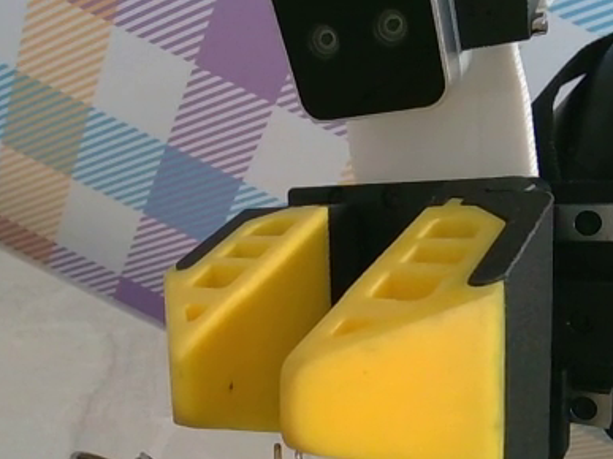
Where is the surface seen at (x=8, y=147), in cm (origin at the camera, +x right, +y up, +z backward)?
(-33.1, 9.1, -68.4)

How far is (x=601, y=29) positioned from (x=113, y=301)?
22.95 inches

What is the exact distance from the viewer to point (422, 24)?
5.90 inches

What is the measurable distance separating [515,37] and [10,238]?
2.329ft

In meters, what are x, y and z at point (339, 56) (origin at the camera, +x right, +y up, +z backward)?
(0.008, 0.044, -0.162)

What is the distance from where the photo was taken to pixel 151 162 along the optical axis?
66.2 centimetres

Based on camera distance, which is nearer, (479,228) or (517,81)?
(479,228)

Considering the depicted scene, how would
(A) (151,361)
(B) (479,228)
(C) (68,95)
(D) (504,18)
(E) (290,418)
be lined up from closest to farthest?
(E) (290,418) → (B) (479,228) → (D) (504,18) → (A) (151,361) → (C) (68,95)

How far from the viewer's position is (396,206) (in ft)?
0.532

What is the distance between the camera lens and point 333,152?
0.625 metres

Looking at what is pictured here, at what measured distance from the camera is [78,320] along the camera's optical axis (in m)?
0.608

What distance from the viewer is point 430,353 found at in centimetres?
9.3

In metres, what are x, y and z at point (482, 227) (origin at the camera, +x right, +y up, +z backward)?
(0.033, 0.000, -0.120)

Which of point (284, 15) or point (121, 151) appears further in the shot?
point (121, 151)

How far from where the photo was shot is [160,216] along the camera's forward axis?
685 mm

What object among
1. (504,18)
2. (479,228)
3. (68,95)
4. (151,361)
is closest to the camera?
(479,228)

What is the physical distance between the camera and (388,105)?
0.163 metres

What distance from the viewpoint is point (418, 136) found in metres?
0.168

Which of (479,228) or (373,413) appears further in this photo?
(479,228)

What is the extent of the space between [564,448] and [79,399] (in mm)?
473

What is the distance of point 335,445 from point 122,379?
0.522m

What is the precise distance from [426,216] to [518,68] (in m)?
0.051

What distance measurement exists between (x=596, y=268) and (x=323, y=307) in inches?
2.57
